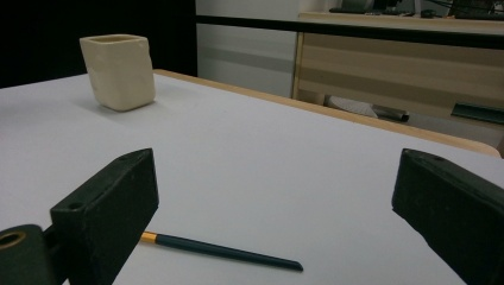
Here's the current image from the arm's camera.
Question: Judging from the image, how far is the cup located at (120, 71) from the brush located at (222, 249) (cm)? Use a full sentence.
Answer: As the crow flies, the cup located at (120, 71) to the brush located at (222, 249) is 32.3 centimetres.

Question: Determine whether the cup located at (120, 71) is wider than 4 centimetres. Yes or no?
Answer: yes

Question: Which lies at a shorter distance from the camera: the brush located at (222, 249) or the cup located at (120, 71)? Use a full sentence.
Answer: Of the cup located at (120, 71) and the brush located at (222, 249), the one nearer the lens is the brush.

